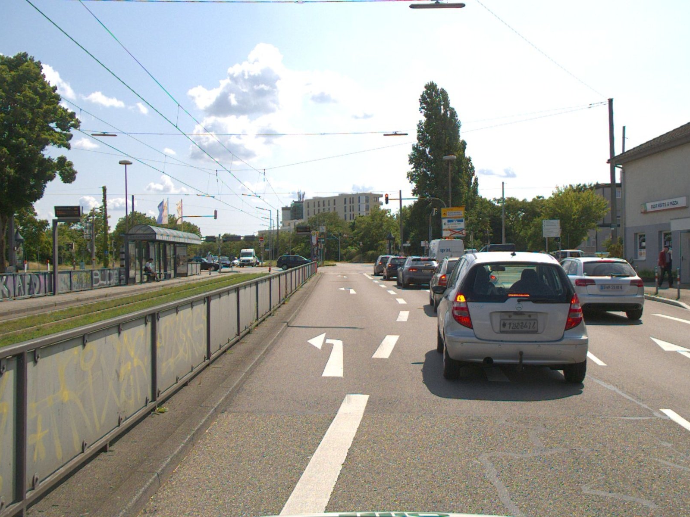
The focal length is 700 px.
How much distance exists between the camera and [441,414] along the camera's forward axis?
6.94m

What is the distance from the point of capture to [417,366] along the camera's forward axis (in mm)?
9949

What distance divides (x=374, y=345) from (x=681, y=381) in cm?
494

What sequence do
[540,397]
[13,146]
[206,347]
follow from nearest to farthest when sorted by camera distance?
[540,397] → [206,347] → [13,146]

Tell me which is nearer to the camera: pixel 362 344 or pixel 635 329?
pixel 362 344

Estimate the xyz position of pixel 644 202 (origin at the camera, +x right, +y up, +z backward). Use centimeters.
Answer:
(1661, 295, -3832)

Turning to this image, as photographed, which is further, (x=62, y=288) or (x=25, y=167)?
(x=25, y=167)

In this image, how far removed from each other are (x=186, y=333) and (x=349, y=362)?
3.26 metres

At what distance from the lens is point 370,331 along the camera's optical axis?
1428 cm

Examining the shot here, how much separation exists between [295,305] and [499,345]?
12.5 metres

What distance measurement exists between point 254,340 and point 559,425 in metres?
6.52

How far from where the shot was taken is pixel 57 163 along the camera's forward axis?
143 ft

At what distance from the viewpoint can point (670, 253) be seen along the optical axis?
2946 cm

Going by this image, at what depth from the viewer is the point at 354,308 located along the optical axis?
20.3 meters

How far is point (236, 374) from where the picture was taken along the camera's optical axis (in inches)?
334

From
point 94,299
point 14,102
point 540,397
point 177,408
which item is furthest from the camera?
point 14,102

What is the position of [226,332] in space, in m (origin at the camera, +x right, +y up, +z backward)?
(-1.73, -1.03, -10.23)

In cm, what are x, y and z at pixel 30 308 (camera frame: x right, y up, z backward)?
(-940, -143, -2100)

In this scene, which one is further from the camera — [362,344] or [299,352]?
[362,344]

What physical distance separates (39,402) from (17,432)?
12.2 inches

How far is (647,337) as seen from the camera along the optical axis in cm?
1319

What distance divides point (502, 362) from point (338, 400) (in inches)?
79.5

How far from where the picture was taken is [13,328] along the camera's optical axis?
55.6ft
